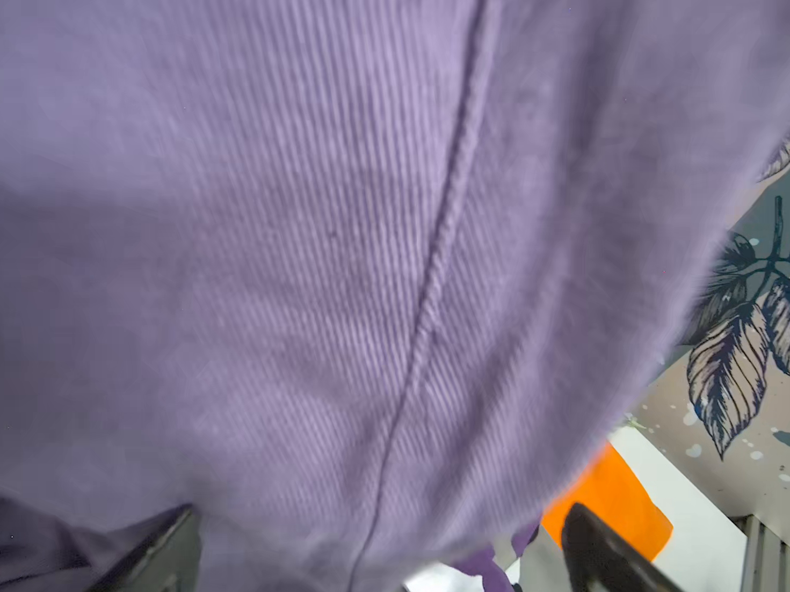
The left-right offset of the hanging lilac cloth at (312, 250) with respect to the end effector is 1 centimetre left.
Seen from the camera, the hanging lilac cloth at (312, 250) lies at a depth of 6 centimetres.
